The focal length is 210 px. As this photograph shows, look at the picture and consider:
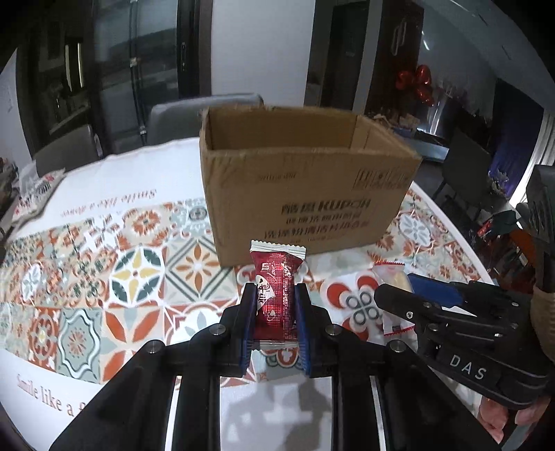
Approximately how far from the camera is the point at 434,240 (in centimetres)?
31.7

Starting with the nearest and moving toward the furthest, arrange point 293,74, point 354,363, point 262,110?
point 354,363, point 262,110, point 293,74

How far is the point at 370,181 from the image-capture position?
195mm

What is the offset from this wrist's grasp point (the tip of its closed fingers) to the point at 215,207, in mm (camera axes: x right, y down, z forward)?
(-51, -59, 48)

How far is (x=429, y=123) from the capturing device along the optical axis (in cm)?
228.1

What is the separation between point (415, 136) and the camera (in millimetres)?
2032

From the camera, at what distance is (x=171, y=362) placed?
0.202 ft

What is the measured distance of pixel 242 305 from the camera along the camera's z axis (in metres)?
0.098

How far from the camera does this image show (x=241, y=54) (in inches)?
34.72

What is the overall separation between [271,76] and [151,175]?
3.532 feet

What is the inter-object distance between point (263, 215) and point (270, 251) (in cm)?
7.7

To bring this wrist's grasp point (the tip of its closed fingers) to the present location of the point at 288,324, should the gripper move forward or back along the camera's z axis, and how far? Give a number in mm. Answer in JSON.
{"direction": "back", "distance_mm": 25}

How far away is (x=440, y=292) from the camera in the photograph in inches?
4.96

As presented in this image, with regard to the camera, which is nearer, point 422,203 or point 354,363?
point 354,363

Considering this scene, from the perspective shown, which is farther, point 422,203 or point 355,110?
point 355,110

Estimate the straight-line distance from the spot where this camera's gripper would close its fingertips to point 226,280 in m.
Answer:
0.129

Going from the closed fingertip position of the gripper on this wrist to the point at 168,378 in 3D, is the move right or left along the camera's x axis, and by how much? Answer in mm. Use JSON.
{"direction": "left", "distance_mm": 38}

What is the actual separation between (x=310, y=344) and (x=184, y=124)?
65.6 centimetres

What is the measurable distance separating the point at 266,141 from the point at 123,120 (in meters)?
1.420

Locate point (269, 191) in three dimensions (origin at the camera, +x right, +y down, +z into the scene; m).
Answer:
(-0.005, -0.038, 0.179)

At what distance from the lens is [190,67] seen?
0.914 meters

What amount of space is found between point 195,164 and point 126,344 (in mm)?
379

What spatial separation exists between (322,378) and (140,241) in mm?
298

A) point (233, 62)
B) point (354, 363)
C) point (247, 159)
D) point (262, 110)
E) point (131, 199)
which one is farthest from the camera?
point (233, 62)

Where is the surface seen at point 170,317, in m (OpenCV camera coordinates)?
(-0.117, 0.091, 0.205)

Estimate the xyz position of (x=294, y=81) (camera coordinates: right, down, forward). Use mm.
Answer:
(121, -971, 1080)

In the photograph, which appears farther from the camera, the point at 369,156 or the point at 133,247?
the point at 133,247
